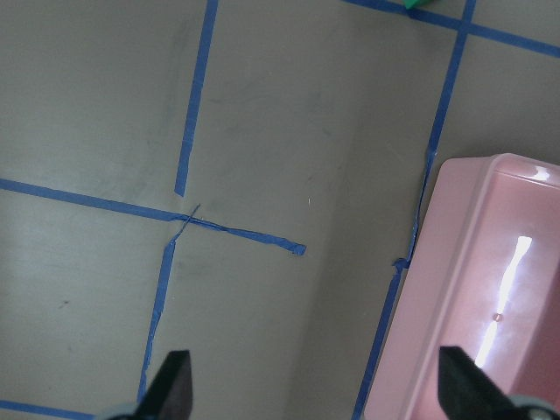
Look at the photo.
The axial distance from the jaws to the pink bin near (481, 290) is 0.27 m.
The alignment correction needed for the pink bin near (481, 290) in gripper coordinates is 0.20 m right and 0.06 m down.
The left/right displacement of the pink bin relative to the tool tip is 0.20 m right.
